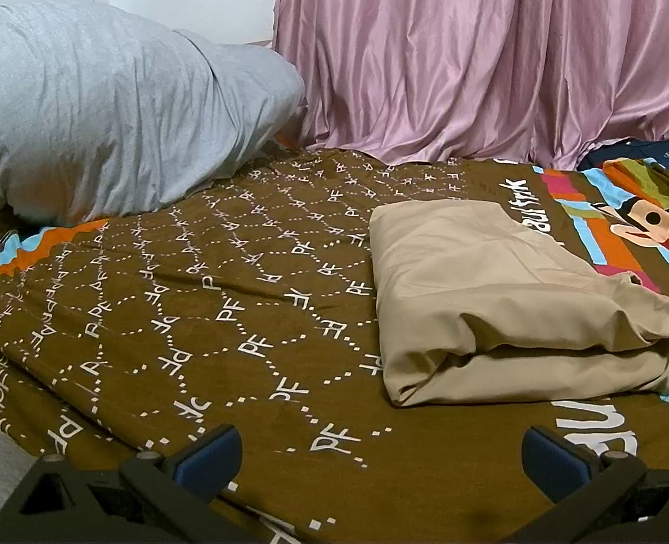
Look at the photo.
What's the length of the vector from the grey bundled duvet located at column 83, row 108 to the surface at column 64, row 475?
Answer: ~0.795m.
What's the length of the vector from the surface at column 456, row 391 to the bedspread located at column 142, row 315?
Answer: ~0.329m.
What's the length of the vector from the surface at column 114, row 319 to the beige garment located at column 496, row 292?
Answer: ~0.381m.
What's the length of the vector from the surface at column 219, row 402 to the surface at column 215, row 374?
Answer: ~0.039m.
What's the length of the vector from the surface at column 553, row 149 to the surface at column 83, row 189?
Answer: ~1.411m.
Range to the surface at column 219, row 402?
Answer: ~0.301m.
